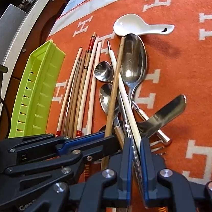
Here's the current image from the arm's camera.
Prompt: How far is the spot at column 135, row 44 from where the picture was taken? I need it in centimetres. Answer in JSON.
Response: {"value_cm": 16.7}

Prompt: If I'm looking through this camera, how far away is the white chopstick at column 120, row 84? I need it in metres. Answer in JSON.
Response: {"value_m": 0.169}

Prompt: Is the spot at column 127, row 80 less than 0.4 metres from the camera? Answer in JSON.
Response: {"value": true}

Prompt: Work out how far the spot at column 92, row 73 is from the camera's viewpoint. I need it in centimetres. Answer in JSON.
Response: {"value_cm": 23.5}

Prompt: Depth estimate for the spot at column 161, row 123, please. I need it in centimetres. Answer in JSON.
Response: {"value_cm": 11.9}

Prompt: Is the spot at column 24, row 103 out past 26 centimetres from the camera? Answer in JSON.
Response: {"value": true}

